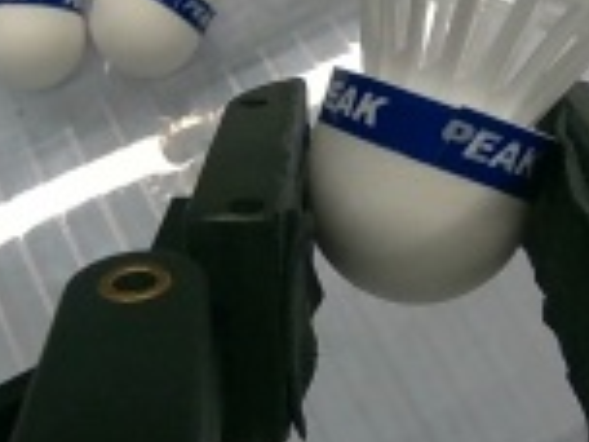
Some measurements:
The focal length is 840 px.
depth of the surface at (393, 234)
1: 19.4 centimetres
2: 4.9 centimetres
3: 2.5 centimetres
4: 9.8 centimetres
4
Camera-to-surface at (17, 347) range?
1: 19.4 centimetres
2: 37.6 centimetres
1
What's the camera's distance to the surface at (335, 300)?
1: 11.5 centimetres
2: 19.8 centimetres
2
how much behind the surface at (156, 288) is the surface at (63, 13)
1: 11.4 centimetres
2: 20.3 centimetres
1
